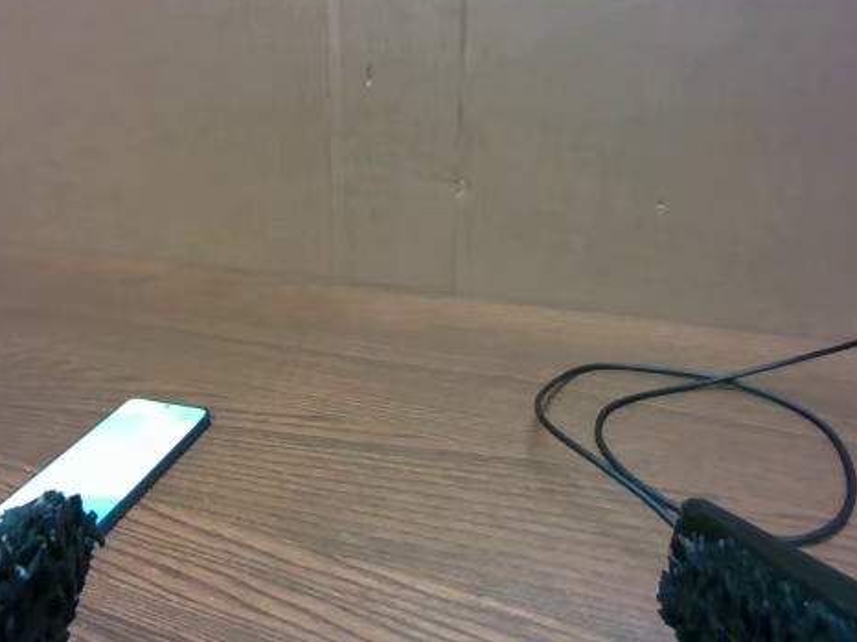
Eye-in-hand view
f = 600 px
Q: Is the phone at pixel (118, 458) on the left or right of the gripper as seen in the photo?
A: left
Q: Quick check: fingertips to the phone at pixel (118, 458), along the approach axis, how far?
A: Around 9.9 in forward.
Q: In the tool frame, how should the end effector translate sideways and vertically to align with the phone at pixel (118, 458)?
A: Move 7.2 in left and 7.4 in down.
